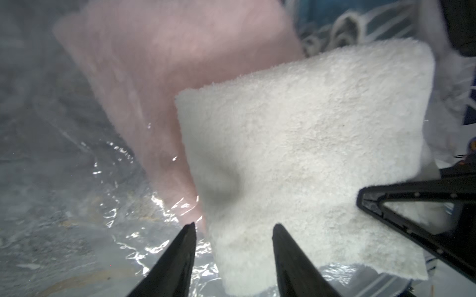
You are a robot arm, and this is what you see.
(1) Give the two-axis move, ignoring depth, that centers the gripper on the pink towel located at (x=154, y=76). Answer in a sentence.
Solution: Go 0.06 m left and 0.07 m up.
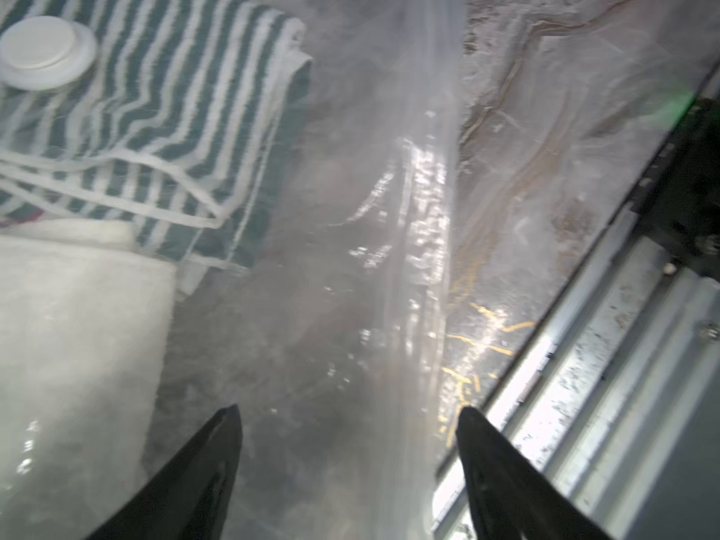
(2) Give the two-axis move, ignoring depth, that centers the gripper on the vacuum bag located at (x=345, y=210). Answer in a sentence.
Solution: Go 0.00 m left and 0.02 m up.
